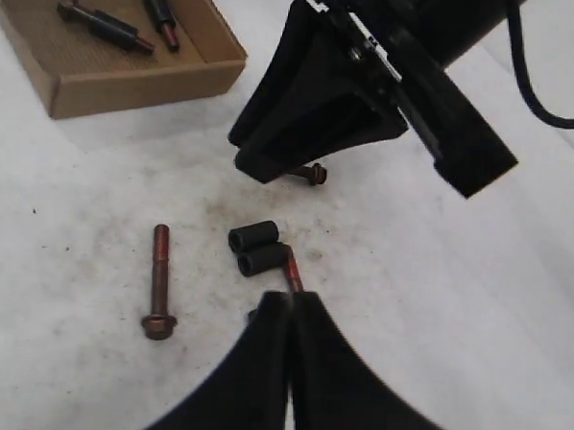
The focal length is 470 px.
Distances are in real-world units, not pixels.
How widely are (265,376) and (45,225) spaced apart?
0.799 ft

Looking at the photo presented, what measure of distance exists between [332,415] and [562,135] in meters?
0.769

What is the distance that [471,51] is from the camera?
2.250ft

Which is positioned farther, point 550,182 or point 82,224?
point 550,182

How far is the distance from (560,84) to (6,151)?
2.202ft

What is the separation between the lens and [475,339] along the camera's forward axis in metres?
0.406

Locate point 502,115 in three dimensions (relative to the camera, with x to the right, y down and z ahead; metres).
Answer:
(0.287, -0.133, 0.634)

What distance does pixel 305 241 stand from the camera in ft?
1.219

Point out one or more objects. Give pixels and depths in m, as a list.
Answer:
- cardboard box [146, 88]: 0.342 m

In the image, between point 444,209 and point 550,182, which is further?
point 550,182

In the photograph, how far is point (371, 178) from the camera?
1.483 ft

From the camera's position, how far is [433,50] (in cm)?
18.0

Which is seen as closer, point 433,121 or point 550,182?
point 433,121

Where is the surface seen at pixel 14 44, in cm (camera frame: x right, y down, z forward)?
(-18.3, -11.5, 31.5)

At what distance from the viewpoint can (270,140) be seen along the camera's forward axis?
21.2 cm

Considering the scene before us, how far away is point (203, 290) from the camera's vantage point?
0.307 meters

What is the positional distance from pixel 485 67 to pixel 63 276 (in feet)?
2.081

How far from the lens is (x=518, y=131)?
0.636 metres
